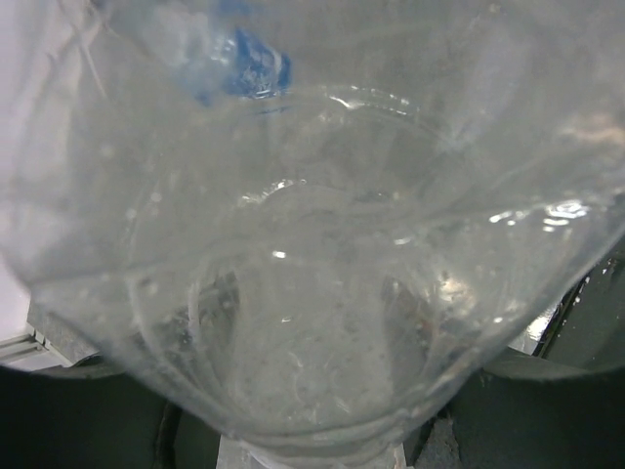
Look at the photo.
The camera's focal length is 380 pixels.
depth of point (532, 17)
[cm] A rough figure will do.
33 centimetres
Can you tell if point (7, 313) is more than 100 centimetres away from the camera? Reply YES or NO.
NO
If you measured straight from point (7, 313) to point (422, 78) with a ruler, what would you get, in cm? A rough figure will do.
77 centimetres
